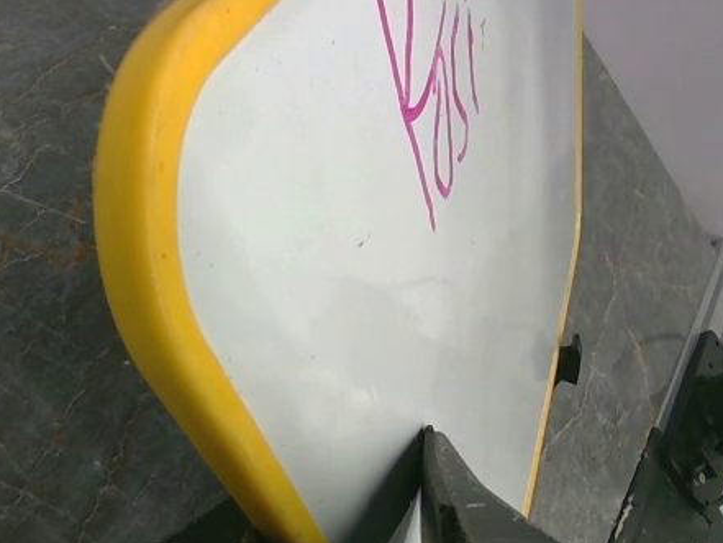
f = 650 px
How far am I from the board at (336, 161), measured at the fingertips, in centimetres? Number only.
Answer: 7.1
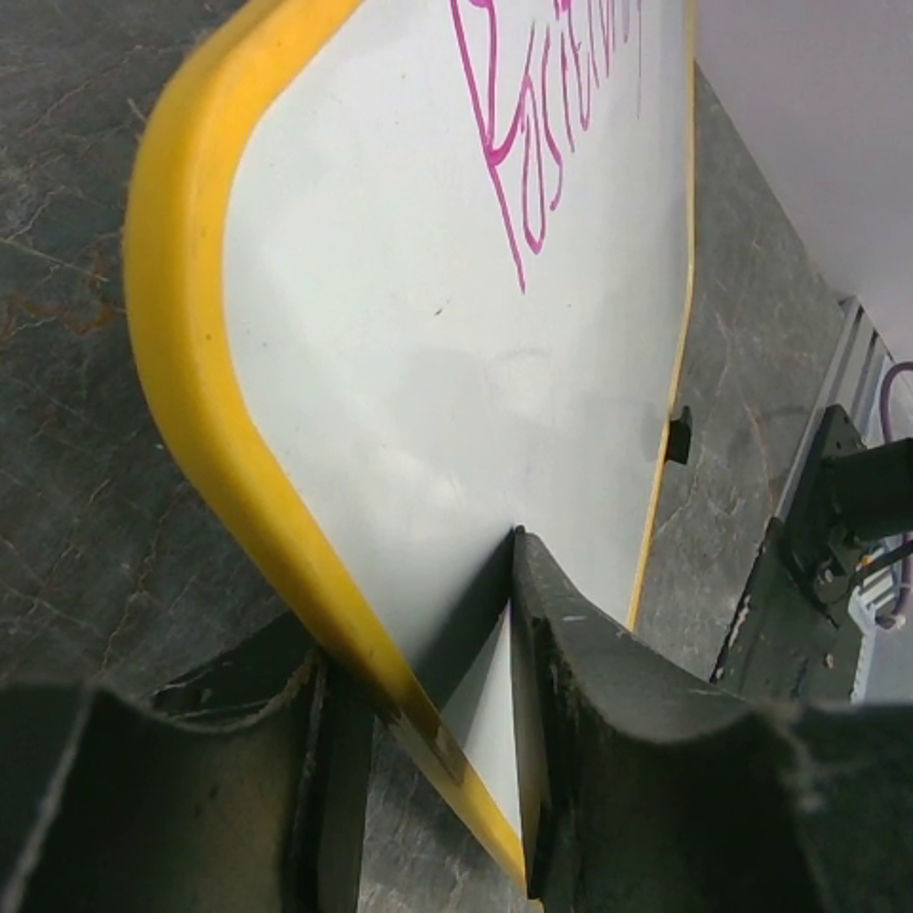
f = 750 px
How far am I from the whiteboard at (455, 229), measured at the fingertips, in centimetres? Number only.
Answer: 6.7
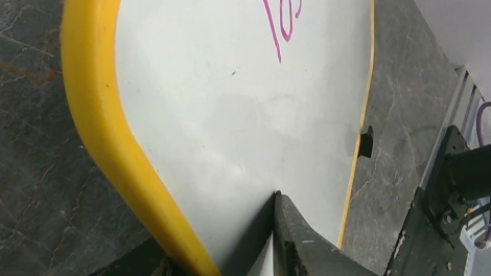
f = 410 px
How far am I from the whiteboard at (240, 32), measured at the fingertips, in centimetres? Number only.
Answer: 6.7
